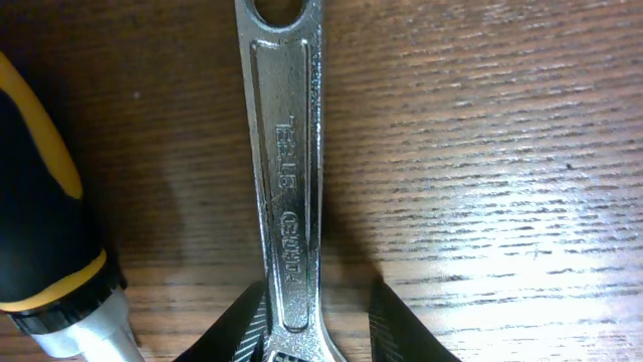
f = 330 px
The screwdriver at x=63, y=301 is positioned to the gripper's left.
